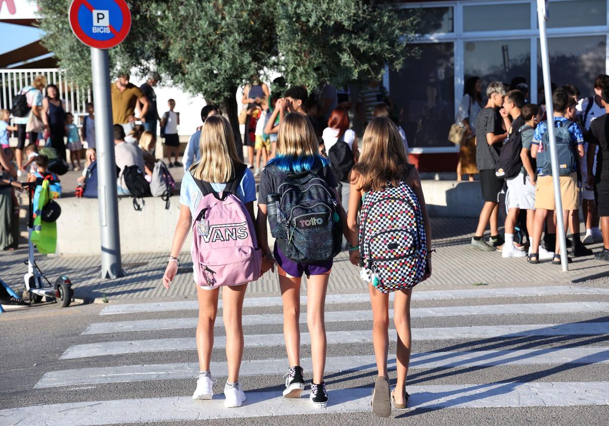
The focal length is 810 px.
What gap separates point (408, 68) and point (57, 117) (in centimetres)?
735

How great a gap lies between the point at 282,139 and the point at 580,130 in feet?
18.2

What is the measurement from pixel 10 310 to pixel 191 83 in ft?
13.7

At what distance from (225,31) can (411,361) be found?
633cm

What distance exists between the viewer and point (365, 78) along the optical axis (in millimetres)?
11492

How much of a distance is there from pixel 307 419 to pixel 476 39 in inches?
483

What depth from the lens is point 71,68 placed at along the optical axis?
12.1 metres

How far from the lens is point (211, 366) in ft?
19.9

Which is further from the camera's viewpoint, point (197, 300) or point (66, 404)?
point (197, 300)

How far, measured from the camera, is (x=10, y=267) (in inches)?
411

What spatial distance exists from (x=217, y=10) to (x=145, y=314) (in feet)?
15.8

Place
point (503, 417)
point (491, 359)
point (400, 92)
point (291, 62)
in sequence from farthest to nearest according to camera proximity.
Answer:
point (400, 92)
point (291, 62)
point (491, 359)
point (503, 417)

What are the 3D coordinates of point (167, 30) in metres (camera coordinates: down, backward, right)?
(-2.55, -11.22, -1.90)

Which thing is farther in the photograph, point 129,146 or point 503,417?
point 129,146

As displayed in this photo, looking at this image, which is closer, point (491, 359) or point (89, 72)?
point (491, 359)

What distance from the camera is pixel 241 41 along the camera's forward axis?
10914mm

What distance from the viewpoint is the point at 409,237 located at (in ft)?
15.6

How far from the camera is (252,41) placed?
11258mm

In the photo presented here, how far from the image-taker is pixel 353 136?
398 inches

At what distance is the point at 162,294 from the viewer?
8742 mm

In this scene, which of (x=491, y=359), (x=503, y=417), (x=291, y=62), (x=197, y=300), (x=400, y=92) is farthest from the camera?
(x=400, y=92)

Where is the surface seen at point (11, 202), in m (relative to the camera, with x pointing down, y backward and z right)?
(-0.15, -11.53, -4.19)

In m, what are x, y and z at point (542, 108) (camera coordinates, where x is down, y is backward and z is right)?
(-1.60, -12.32, 3.64)
